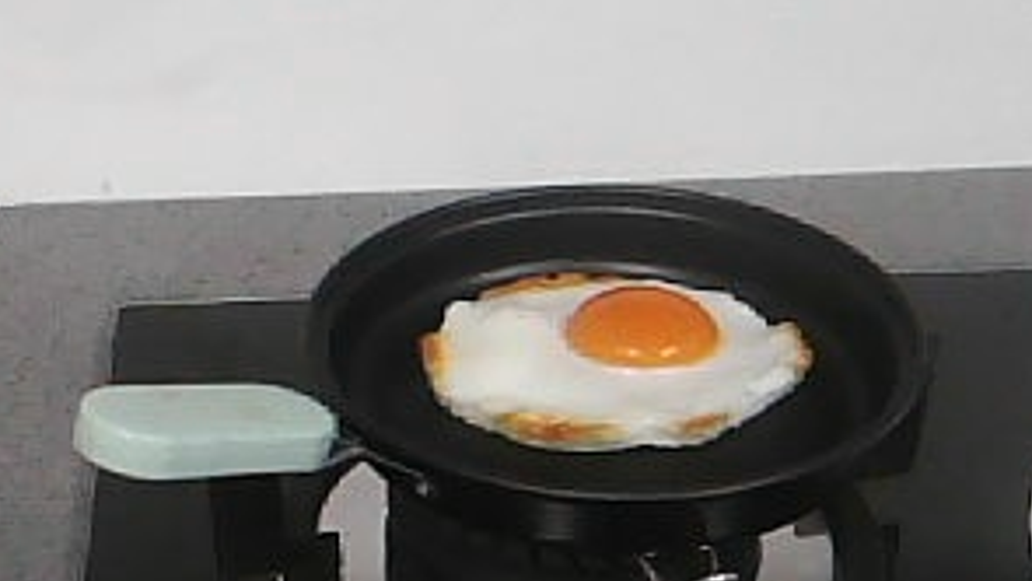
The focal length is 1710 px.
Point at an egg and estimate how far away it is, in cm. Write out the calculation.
Position in the image: (554, 358)
Edges: (425, 362), (809, 362)
Size in the image = 809 - 425 = 384 px
Real size ≈ 10.6 cm
Depth = focal length × real size / size in the image = 1710 × 10.6 / 384 = 47.2 cm
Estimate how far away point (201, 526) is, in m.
0.541
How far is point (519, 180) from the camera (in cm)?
75.3
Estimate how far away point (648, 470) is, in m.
0.425
